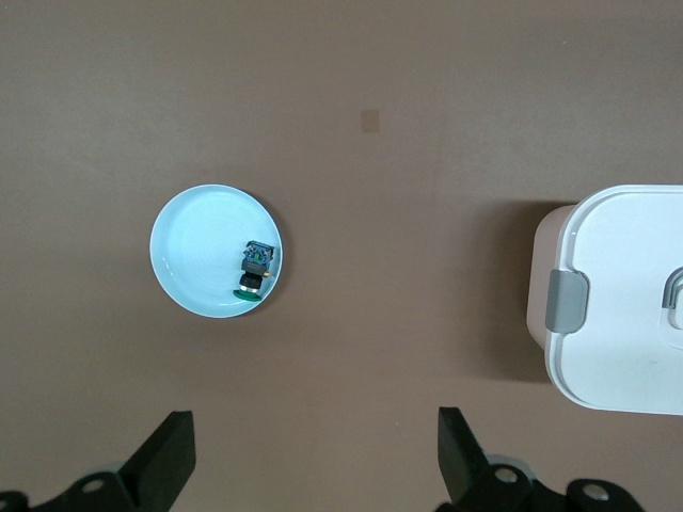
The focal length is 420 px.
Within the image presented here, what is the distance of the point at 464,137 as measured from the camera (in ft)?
1.784

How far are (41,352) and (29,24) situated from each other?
0.462 metres

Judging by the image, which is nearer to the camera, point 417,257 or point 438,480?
point 417,257

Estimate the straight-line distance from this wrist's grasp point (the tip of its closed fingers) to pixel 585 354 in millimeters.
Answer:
363

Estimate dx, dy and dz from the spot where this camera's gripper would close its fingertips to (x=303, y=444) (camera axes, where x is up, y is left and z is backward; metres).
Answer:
(-0.214, 0.052, -0.455)

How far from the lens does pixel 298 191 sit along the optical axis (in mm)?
565

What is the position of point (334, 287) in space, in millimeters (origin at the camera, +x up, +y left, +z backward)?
(-38, 15, -582)

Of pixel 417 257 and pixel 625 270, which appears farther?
pixel 417 257

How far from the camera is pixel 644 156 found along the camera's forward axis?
0.536 meters

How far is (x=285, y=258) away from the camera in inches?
22.81

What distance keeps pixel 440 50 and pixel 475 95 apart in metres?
0.073

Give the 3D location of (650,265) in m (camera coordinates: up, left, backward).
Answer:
(-0.004, -0.301, -0.403)

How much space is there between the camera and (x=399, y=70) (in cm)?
53.6

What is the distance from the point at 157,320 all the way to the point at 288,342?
196 mm

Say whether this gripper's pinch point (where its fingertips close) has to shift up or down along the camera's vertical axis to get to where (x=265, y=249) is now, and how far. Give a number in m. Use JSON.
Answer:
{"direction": "up", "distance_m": 0.078}

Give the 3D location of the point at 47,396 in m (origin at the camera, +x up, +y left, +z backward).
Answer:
(-0.208, 0.457, -0.629)

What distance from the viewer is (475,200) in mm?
555

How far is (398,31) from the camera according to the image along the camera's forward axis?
529 mm

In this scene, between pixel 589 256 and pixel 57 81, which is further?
pixel 57 81

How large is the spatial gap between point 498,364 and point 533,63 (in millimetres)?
406

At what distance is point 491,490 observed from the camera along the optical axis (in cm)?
9.8

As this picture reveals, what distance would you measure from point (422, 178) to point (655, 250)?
272 mm

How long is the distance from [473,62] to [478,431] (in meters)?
0.512

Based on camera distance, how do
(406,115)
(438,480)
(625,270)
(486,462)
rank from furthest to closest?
(438,480)
(406,115)
(625,270)
(486,462)

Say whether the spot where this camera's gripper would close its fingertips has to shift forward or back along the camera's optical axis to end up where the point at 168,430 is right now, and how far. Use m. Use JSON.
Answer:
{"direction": "back", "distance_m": 0.031}

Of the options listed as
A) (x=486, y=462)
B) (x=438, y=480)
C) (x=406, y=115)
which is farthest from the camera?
(x=438, y=480)

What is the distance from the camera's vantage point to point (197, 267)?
58.3 cm
